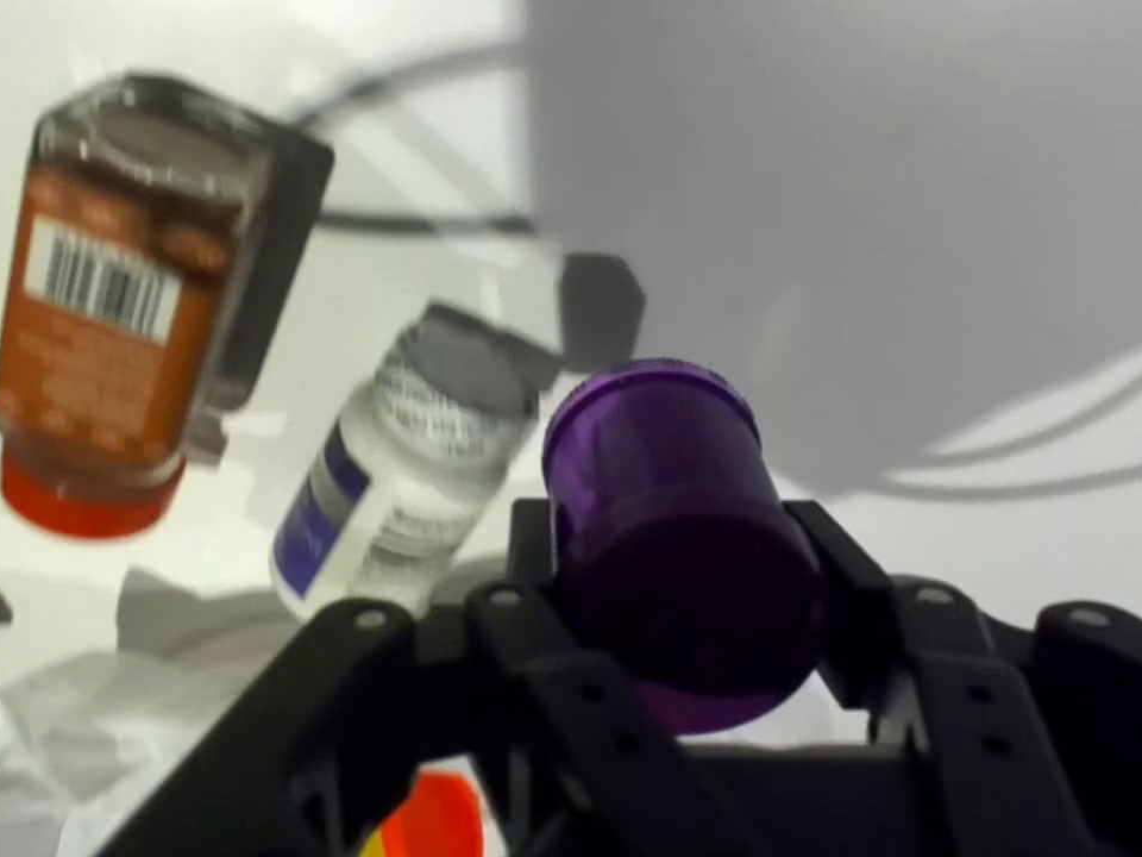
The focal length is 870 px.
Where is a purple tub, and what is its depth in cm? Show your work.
Position in the image: (660, 452)
Edges: (594, 378), (747, 721)
Apparent size = sqrt((747 - 594)^2 + (721 - 378)^2) = 376 px
Physical size ≈ 6.9 cm
Distance = focal length * physical size / apparent size = 870 * 6.9 / 376 = 16.0 cm
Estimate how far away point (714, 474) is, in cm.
14.3
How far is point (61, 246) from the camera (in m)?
0.173
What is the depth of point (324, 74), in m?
0.194
